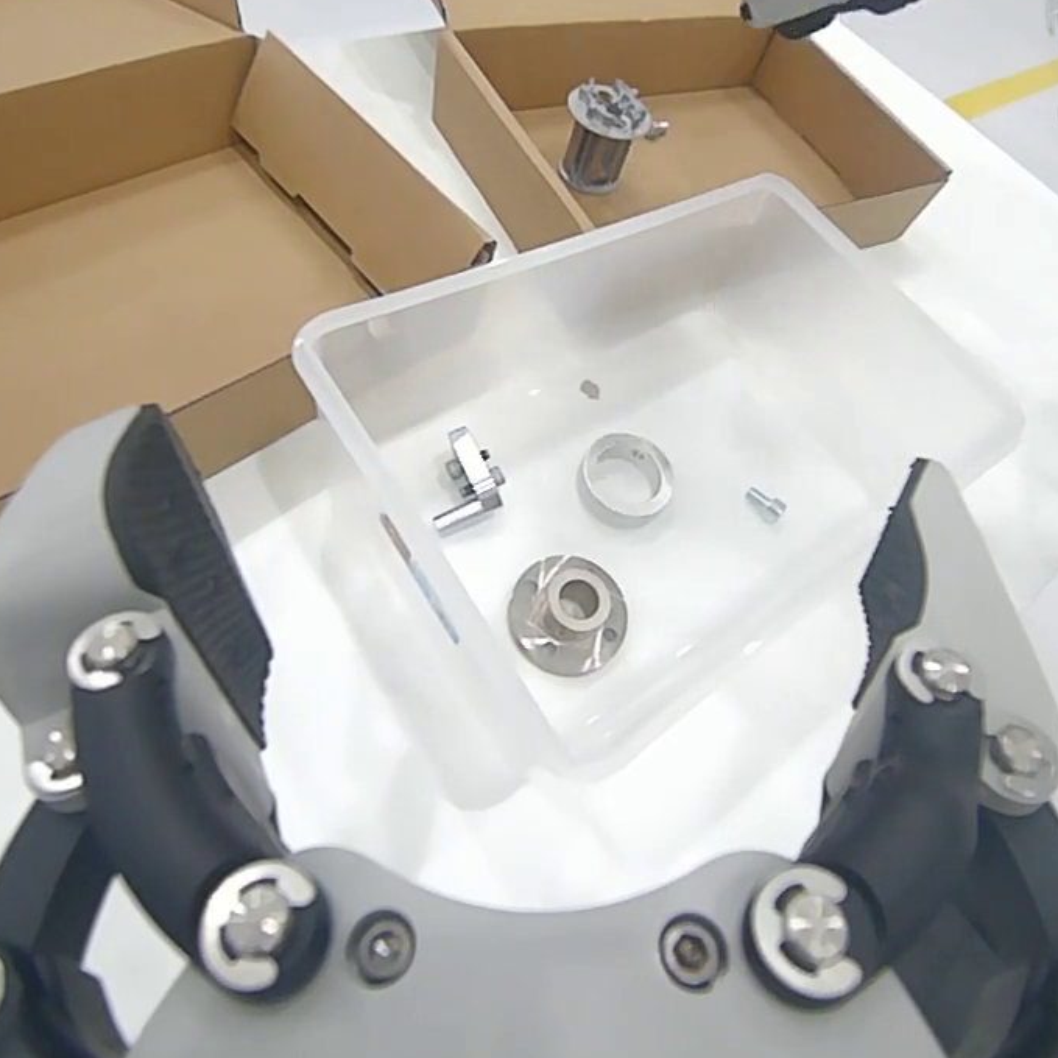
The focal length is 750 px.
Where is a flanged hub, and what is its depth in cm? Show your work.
Position in the image: (574, 614)
Opposite edges: (567, 555), (567, 678)
Span in the image = 678 - 555 = 123 px
Actual span ≈ 5.7 cm
Depth = focal length · actual span / span in the image = 750 · 5.7 / 123 = 34.8 cm
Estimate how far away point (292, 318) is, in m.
0.417
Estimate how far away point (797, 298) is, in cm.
43.8
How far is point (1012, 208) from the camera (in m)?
0.653
